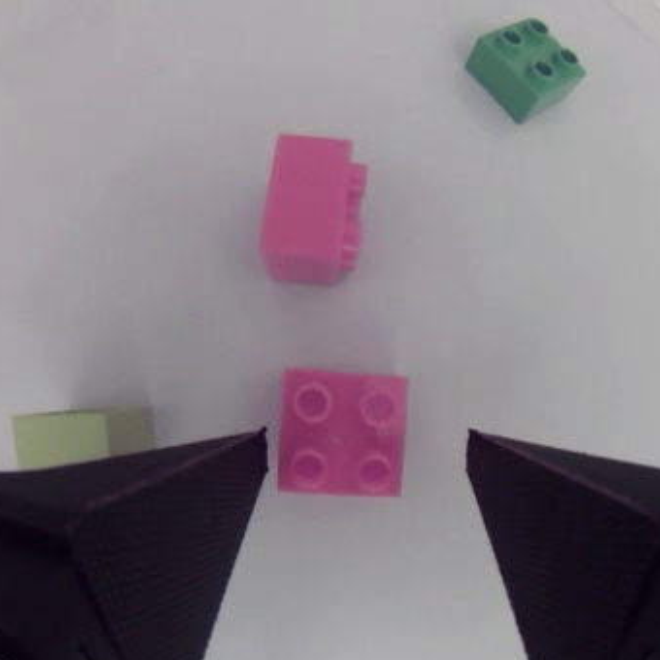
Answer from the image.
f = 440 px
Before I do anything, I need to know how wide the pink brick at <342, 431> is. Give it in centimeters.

3.1 cm

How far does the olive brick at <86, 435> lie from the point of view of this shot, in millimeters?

87 mm

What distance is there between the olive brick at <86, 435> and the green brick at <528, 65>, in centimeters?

17.3 cm

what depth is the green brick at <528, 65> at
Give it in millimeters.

126 mm

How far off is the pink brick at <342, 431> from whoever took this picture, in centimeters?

10.6 cm

